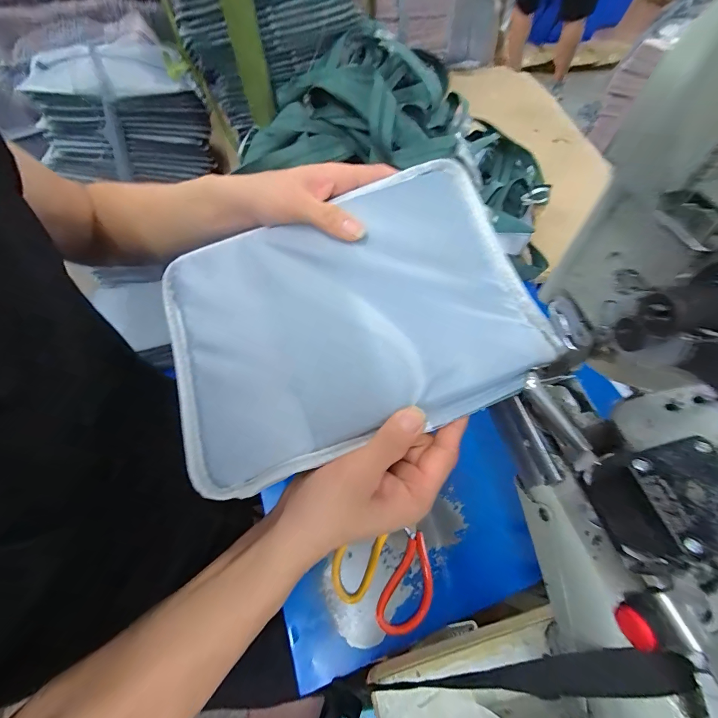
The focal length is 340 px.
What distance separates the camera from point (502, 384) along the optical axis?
25.1 cm

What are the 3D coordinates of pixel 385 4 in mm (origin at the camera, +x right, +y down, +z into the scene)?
(66, -886, 840)

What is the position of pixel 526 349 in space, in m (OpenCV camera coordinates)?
(0.132, -0.008, 0.265)

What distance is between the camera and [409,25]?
0.851 metres

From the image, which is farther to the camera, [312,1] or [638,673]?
[312,1]

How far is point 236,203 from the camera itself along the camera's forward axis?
318 millimetres

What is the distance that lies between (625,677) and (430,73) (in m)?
0.772

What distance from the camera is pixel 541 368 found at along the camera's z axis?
25.4 centimetres

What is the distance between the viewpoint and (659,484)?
140mm

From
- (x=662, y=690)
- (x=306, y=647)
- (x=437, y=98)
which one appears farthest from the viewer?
(x=437, y=98)

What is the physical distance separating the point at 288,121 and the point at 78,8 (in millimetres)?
801

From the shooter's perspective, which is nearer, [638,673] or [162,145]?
[638,673]

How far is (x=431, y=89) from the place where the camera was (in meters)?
0.593

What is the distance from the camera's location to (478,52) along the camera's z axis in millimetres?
1113

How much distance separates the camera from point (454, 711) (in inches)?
11.51

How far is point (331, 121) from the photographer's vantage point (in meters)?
0.546

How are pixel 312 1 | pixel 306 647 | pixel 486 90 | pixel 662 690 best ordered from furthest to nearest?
pixel 486 90 > pixel 312 1 > pixel 306 647 > pixel 662 690

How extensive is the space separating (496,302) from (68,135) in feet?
2.721

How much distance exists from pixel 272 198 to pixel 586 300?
254mm

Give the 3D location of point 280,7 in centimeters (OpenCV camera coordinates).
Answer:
(-12.3, -54.9, 52.4)

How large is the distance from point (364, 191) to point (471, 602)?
18.66 inches

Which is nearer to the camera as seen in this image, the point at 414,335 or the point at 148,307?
the point at 414,335

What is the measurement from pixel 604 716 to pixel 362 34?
842mm
